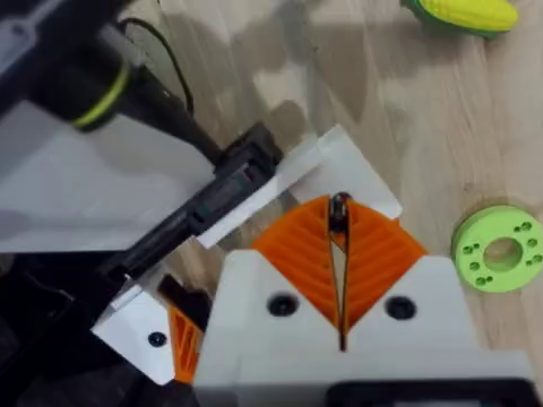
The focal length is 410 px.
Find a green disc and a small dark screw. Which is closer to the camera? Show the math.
Green disc: pixel (501, 237), depth ~ 40.6 cm
Small dark screw: pixel (157, 338), depth ~ 23.4 cm
Compare the depths: 23.4 < 40.6
Closer: small dark screw
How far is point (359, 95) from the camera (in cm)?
36.1
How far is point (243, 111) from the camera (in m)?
0.364
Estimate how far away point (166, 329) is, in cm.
22.9
